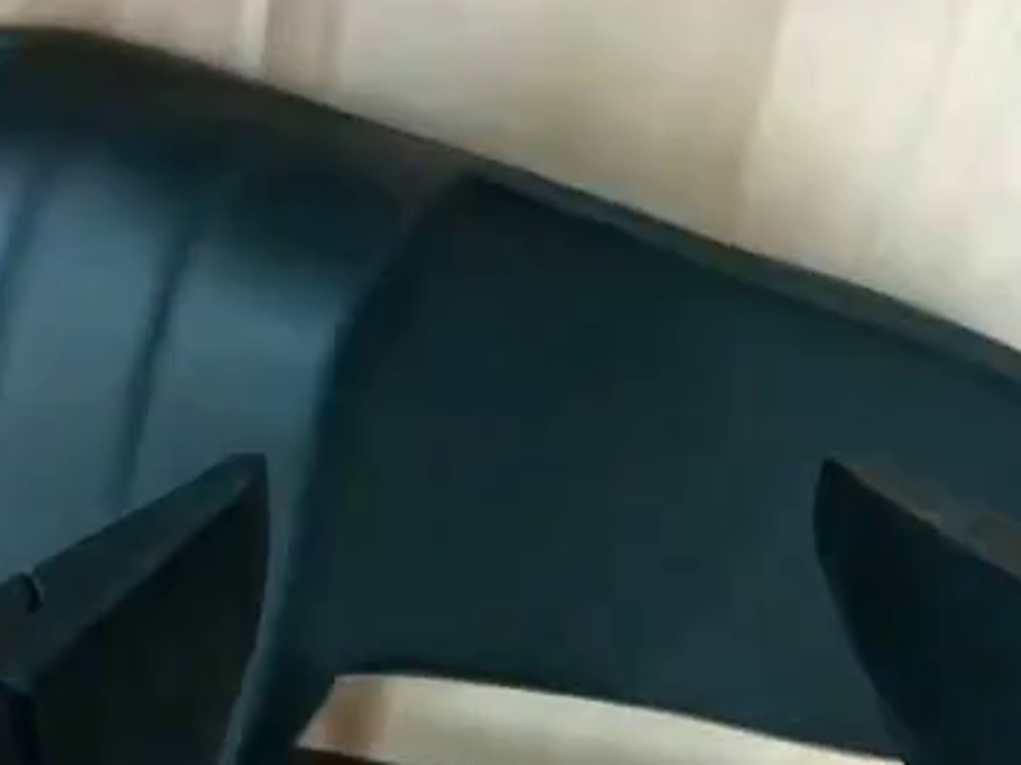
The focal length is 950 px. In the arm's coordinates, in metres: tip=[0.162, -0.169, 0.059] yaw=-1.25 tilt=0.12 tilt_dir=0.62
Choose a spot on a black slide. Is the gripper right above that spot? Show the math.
Black slide: at (414, 394)
Spot straight below the gripper: (552, 380)
Offset right in the picture ≈ -0.023 m
Offset up in the picture ≈ 0.000 m
Picture right, in the arm's axes = (cos(yaw), sin(yaw)) = (cos(-1.25), sin(-1.25)) = (0.315, -0.949)
Picture up, in the arm's axes = (-sin(yaw), cos(yaw)) = (0.949, 0.315)
Move = offset right × picture right + offset up × picture up = -0.023 × (0.315, -0.949) + 0.000 × (0.949, 0.315) = (-0.007, 0.022) m
Goal = tip + move = (0.162, -0.169) + (-0.007, 0.022) = (0.155, -0.147) m
Distance to move = √((-0.007)² + 0.022²) = 0.023 m
Lined up (within 0.02 m)? 0.023 ≥ 0.02, so no
